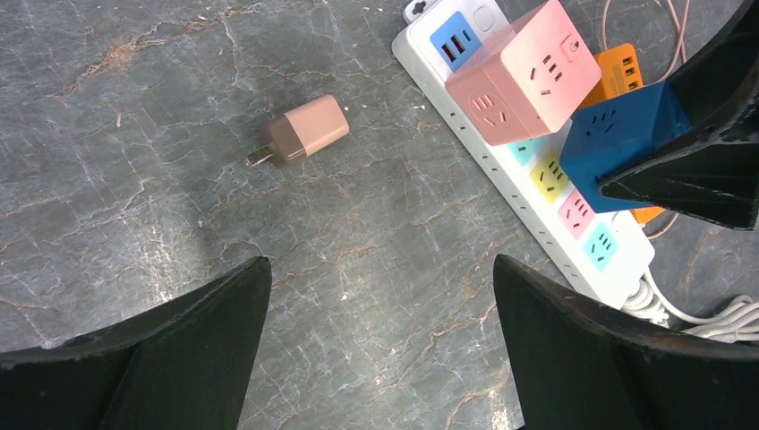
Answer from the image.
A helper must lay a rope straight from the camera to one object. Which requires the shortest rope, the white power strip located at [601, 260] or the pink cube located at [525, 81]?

The pink cube

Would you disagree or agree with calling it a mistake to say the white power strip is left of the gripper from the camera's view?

Agree

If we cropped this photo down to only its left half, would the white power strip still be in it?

No

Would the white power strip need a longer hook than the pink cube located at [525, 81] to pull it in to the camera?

Yes

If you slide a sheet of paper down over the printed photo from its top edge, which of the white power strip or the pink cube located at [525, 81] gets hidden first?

The pink cube

